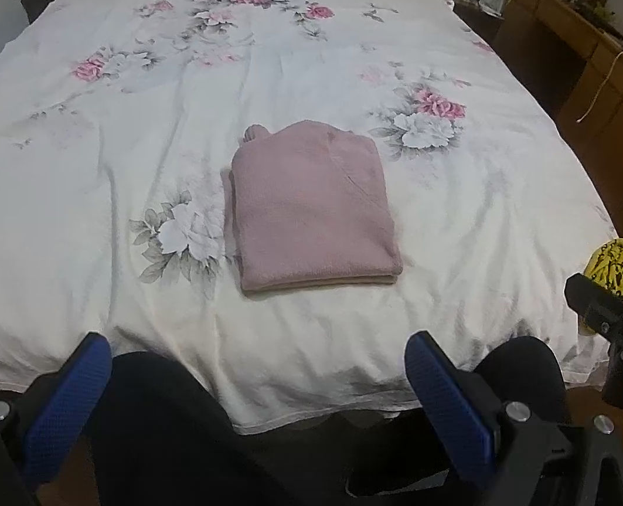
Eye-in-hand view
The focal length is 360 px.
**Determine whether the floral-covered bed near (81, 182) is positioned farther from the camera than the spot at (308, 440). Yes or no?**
No

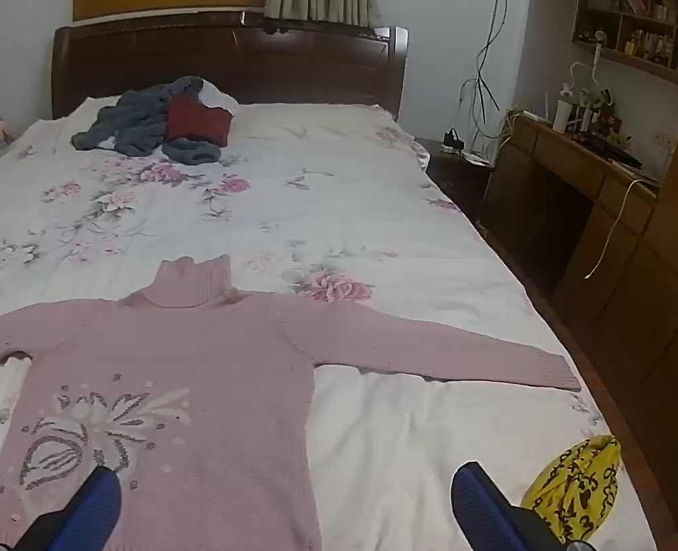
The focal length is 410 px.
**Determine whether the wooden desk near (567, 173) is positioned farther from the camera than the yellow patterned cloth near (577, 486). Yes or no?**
Yes

